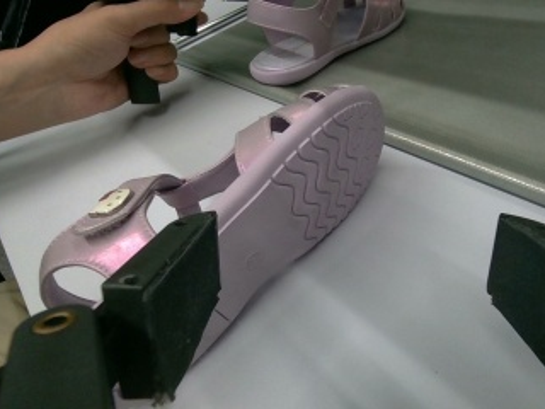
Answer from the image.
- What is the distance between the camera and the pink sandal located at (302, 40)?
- approximately 32.9 cm
